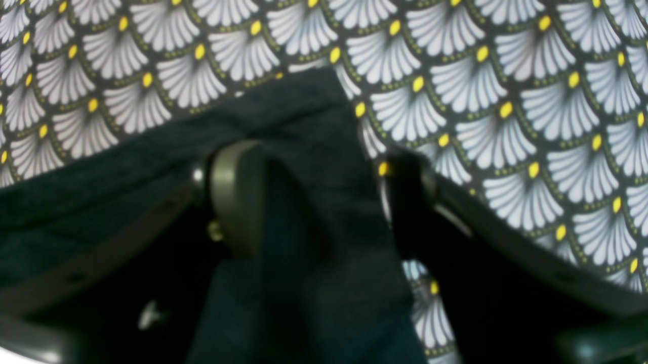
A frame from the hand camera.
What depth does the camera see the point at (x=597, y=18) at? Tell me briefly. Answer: 10.9 cm, roughly.
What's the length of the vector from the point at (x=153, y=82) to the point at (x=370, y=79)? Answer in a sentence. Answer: It comes to 9.3 cm.
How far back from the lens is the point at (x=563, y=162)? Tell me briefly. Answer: 10.9 cm, roughly.
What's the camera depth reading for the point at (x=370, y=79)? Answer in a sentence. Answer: It's 11.4 cm away.
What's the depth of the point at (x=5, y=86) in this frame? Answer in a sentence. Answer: Its depth is about 12.2 cm.
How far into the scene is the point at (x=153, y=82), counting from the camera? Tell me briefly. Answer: Somewhere near 12.0 cm.
